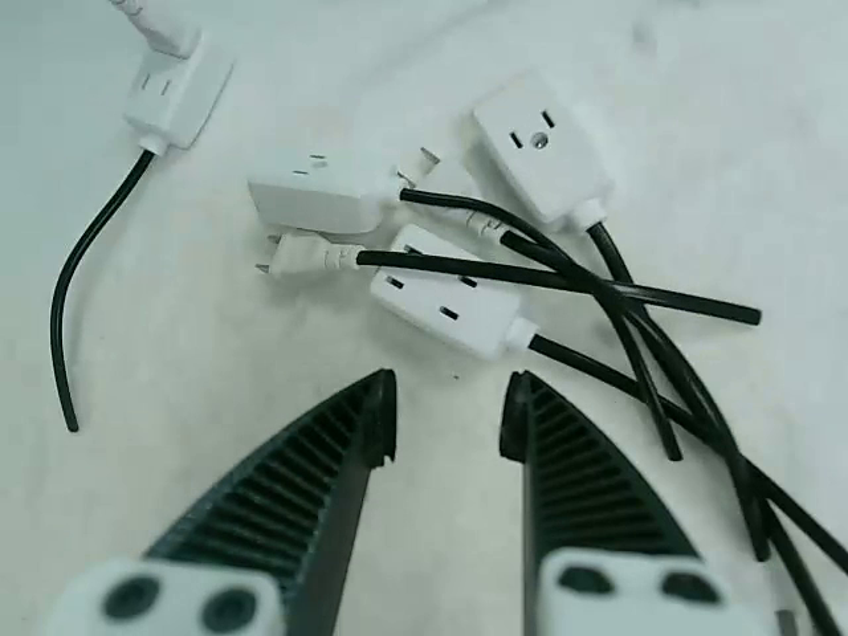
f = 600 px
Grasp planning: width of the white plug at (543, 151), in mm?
Maybe 27 mm.
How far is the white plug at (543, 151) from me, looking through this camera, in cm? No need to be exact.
I'd say 19 cm.
